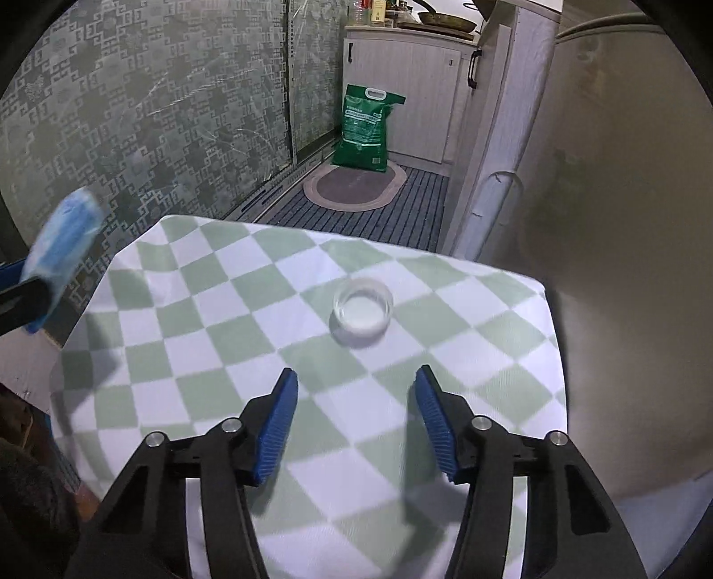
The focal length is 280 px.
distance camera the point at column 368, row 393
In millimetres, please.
Roughly 122 mm from the viewpoint.

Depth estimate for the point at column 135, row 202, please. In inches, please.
16.0 in, roughly.

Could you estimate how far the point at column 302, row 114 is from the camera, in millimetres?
The camera is 928 mm from the point at column 302, row 114.

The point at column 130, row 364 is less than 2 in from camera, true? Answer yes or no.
No.

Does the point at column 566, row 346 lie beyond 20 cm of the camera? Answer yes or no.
No.

